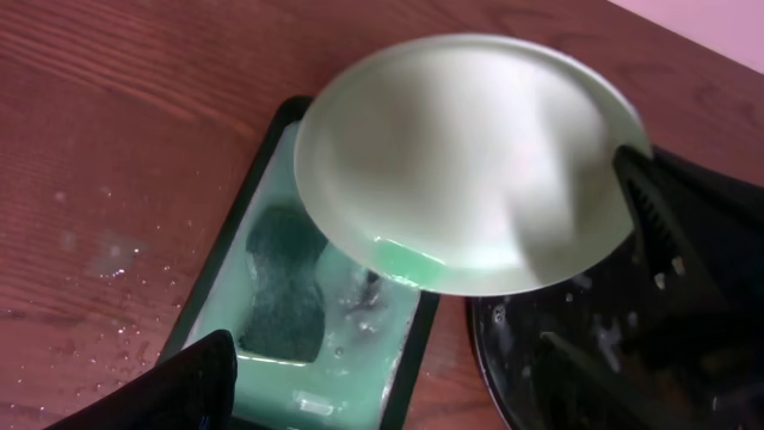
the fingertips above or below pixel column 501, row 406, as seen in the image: Above.
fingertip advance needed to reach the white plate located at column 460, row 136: 5.0 inches.
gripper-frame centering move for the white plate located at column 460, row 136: Right by 1.6 inches / up by 0.8 inches.
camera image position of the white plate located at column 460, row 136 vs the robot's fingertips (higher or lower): Higher.
